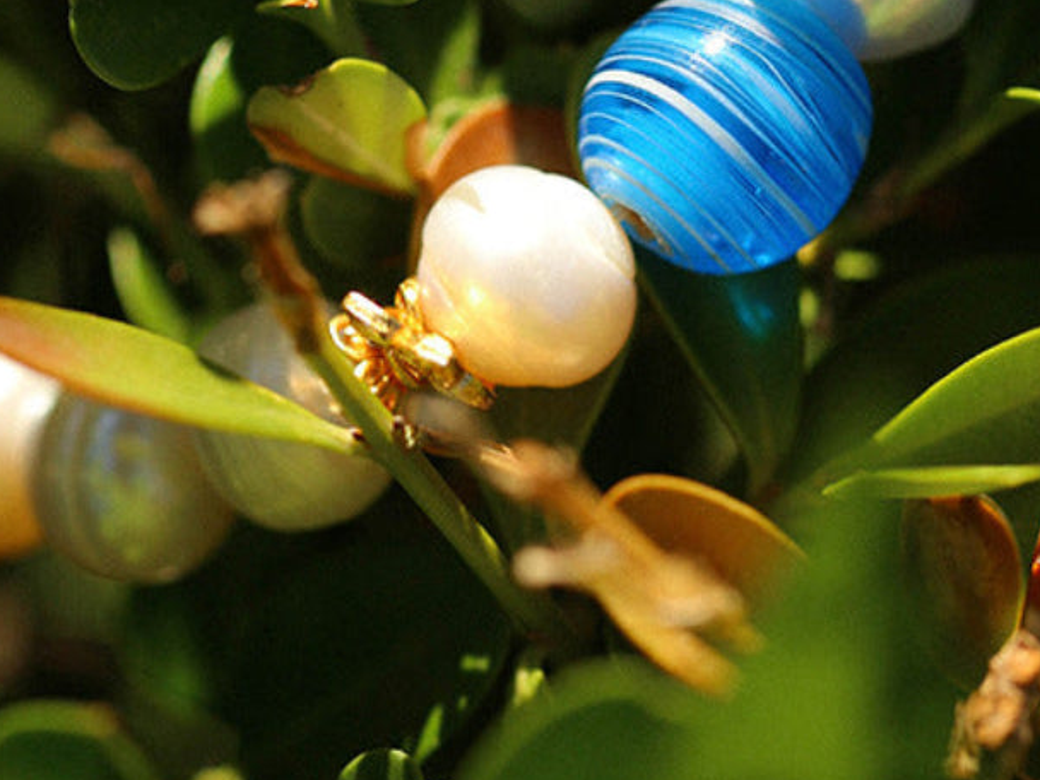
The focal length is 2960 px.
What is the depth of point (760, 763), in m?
0.080
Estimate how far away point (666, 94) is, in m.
0.110
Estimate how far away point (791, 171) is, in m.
0.110
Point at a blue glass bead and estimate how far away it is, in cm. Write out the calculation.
Pixel: (724, 129)
Opposite edges: (613, 214), (840, 40)
Size in the image = sqrt((840 - 613)^2 + (214 - 40)^2) = 286 px
True size ≈ 1.1 cm
Depth = focal length * true size / size in the image = 2960 * 1.1 / 286 = 11.4 cm
